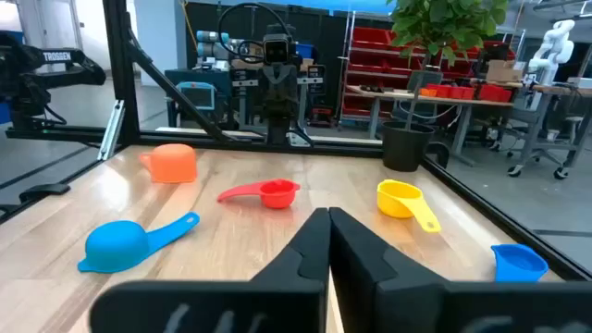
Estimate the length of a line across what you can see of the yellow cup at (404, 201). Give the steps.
True size ≈ 8.8 cm
Edges: (378, 191), (434, 214)
Apparent size = √((434 - 378)² + (214 - 191)²) = 61 px
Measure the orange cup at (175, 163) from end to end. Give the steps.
True size ≈ 9.7 cm
Edges: (141, 163), (195, 163)
Apparent size = 195 - 141 = 54 px
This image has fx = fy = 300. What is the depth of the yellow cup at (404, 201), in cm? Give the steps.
Distance = focal length · true size / apparent size = 300 · 8.8 / 61 = 43.3 cm
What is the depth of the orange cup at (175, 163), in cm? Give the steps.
Distance = focal length · true size / apparent size = 300 · 9.7 / 54 = 53.9 cm
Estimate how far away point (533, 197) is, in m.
2.59
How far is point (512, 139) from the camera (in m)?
3.82
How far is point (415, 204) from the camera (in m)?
0.44
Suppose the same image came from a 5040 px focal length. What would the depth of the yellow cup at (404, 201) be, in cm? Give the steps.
Distance = focal length · true size / apparent size = 5040 · 8.8 / 61 = 727.1 cm
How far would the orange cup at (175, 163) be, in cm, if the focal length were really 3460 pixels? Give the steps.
Distance = focal length · true size / apparent size = 3460 · 9.7 / 54 = 621.5 cm
